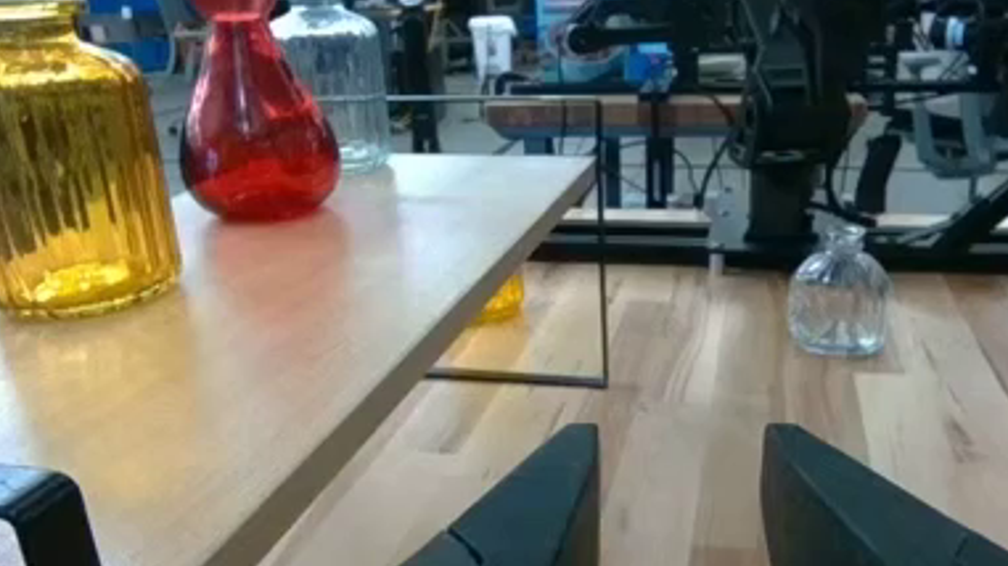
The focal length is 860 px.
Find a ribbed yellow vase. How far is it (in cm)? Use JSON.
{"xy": [41, 96], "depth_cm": 24.7}
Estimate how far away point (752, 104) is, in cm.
70.0
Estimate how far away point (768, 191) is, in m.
0.733
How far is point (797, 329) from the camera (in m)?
0.599
